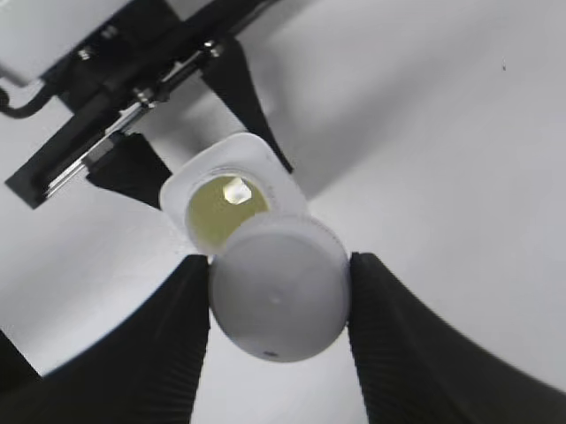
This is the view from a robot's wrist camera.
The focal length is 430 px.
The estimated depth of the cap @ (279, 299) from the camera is 11 cm.
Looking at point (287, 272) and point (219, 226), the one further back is point (219, 226).
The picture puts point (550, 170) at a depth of 28 cm.
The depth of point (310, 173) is 29 cm.
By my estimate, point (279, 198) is 19 cm from the camera.
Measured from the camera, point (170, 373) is 8 cm away.
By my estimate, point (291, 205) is 20 cm from the camera.
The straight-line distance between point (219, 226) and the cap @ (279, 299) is 7 cm.
